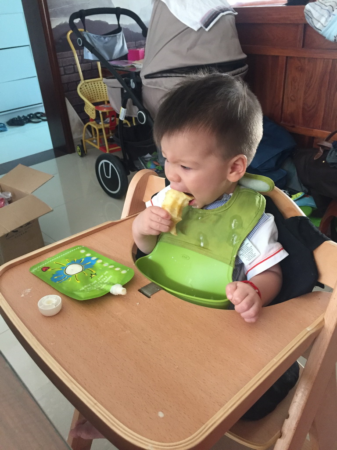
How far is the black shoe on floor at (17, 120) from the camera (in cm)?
458.6
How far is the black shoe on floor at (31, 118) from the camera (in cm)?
471.1
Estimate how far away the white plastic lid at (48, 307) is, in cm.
72.0
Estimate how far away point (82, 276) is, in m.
0.814
